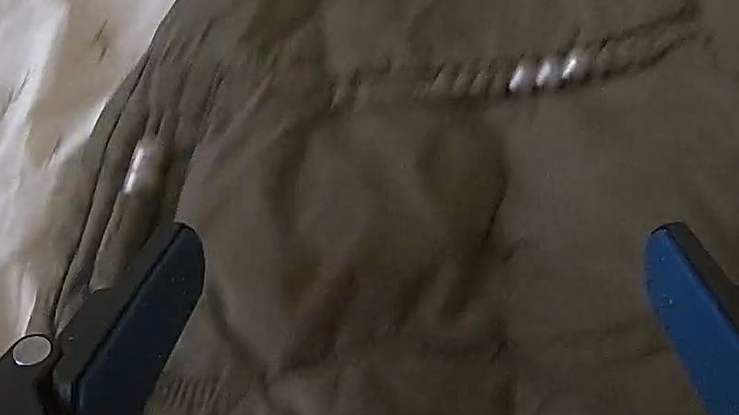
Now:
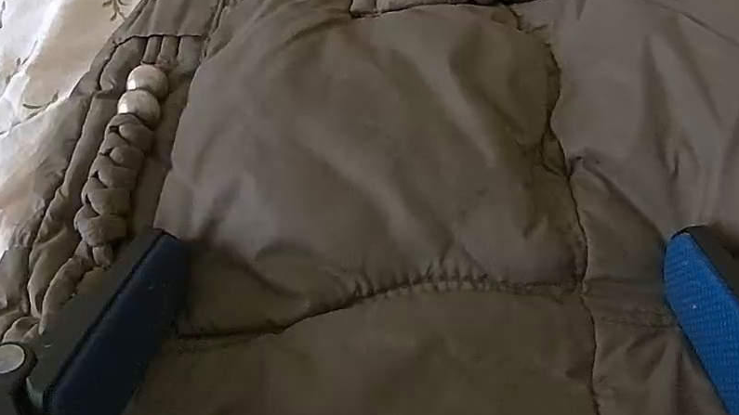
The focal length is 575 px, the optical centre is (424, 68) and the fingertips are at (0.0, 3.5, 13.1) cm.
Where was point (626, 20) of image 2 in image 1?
[568, 130]
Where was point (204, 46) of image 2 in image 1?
[201, 125]
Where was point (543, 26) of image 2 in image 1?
[497, 126]
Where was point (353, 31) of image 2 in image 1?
[334, 129]
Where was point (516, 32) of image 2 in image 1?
[473, 137]
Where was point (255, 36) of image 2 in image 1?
[249, 130]
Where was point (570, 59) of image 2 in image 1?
[517, 163]
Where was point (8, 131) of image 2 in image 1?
[18, 183]
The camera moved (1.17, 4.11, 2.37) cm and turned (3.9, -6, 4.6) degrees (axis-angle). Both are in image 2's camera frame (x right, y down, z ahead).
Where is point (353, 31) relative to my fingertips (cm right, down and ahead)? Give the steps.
In image 1: (334, 129)
Lens distortion: small
With the camera's turn undone = (334, 129) rotated by (-3.9, 6, -4.6) degrees = (401, 173)
Shift in y = 173 − 31 = 142 px
Pixels from centre = 173 − 68 = 105 px
Depth = (focal length × move down − pixels from centre × move ahead) ÷ shift = (575 × 4.11 − 105 × 2.37) ÷ 142 = (2363.25 − 248.85) ÷ 142 = 2114.4 ÷ 142 = 14.9 cm
Right of the camera = (x − centre x) × depth ÷ focal length = (353 − 424) × 14.9 ÷ 575 = -1.8 cm
Down from the camera = (y − centre y) × depth ÷ focal length = (31 − 68) × 14.9 ÷ 575 = -1.0 cm
Offset = (right, down, depth) − fingertips = (-1.8, -1.0, 14.9) − (0.0, 3.5, 13.1) = (-1.8, -4.5, 1.8) cm
Between the fingers? no
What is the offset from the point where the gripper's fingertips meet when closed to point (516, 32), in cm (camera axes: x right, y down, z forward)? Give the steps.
In image 1: (473, 137)
Lens distortion: small
With the camera's turn undone = (473, 137) rotated by (-3.9, 6, -4.6) degrees = (542, 172)
Shift in y = 172 − 32 = 140 px
Pixels from centre = 172 − 68 = 104 px
Depth = (focal length × move down − pixels from centre × move ahead) ÷ shift = (575 × 4.11 − 104 × 2.37) ÷ 140 = (2363.25 − 246.48) ÷ 140 = 2116.77 ÷ 140 = 15.1 cm
Right of the camera = (x − centre x) × depth ÷ focal length = (516 − 424) × 15.1 ÷ 575 = 2.4 cm
Down from the camera = (y − centre y) × depth ÷ focal length = (32 − 68) × 15.1 ÷ 575 = -0.9 cm
Offset = (right, down, depth) − fingertips = (2.4, -0.9, 15.1) − (0.0, 3.5, 13.1) = (2.4, -4.4, 2.0) cm
Between the fingers? no
